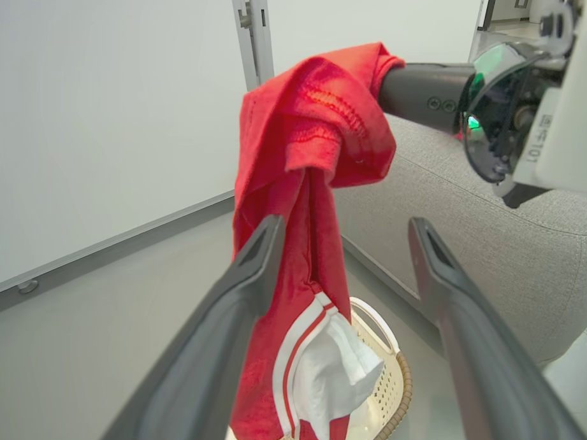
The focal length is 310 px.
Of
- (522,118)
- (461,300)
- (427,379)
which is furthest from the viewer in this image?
(427,379)

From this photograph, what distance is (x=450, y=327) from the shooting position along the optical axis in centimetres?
7.0

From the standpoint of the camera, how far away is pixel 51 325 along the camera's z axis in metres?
0.69

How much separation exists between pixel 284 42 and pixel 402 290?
648mm

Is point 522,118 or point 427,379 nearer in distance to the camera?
point 522,118

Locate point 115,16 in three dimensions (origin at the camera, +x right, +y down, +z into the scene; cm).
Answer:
(-31.8, -36.4, 57.4)

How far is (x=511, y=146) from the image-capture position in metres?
0.11

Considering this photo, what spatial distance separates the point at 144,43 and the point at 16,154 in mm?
305

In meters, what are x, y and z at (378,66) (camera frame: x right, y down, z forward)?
(0.038, -0.069, 0.133)

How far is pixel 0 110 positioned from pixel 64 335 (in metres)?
0.43

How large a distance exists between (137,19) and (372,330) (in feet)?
2.25

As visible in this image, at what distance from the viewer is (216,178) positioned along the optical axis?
2.775 feet

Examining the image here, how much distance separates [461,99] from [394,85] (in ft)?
0.10

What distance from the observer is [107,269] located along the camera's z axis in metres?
0.80

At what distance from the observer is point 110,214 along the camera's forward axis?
745 millimetres

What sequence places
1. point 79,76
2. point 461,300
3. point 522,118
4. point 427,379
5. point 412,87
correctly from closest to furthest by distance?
point 461,300 → point 522,118 → point 412,87 → point 427,379 → point 79,76

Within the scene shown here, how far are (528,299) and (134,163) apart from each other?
76.5cm

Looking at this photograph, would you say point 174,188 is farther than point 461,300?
Yes

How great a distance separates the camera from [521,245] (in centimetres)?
34.5

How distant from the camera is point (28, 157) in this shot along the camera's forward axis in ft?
2.00

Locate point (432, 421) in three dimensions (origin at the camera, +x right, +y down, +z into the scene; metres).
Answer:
(0.221, 0.324, 0.475)

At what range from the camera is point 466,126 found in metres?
0.12

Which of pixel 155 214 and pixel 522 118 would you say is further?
pixel 155 214
